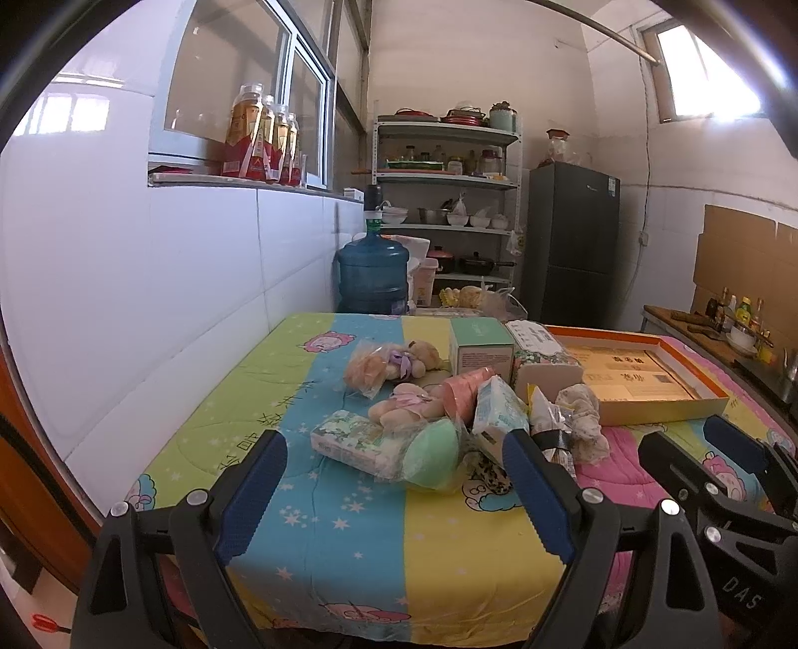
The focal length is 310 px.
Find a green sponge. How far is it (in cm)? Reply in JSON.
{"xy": [430, 456], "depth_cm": 21.5}
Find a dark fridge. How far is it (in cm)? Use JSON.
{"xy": [572, 221], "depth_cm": 164.9}
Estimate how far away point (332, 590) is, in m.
0.146
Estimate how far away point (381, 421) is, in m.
0.256
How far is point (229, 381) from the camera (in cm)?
36.9
